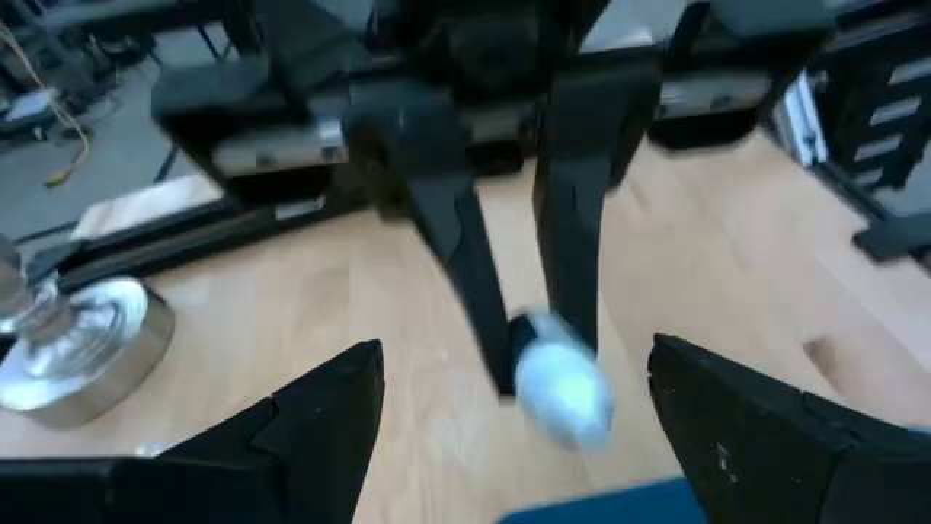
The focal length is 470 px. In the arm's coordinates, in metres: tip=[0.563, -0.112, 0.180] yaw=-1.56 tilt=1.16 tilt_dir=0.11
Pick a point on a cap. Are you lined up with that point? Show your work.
Cap: at (560, 392)
Where the gripper would land, going straight down: (512, 349)
Offset right in the image ≈ 0.010 m
Offset up in the image ≈ -0.020 m
Image right, in the arm's axes = (cos(yaw), sin(yaw)) = (cos(-1.56), sin(-1.56)) = (0.011, -1.000)
Image up, in the arm's axes = (-sin(yaw), cos(yaw)) = (1.000, 0.011)
Move = offset right × image right + offset up × image up = 0.010 × (0.011, -1.000) + (-0.020) × (1.000, 0.011) = (-0.020, -0.010) m
Goal = tip + move = (0.563, -0.112) + (-0.020, -0.010) = (0.543, -0.122) m
Distance to move = √((-0.020)² + (-0.010)²) = 0.022 m
Lined up (within 0.02 m)? 0.022 ≥ 0.02, so no
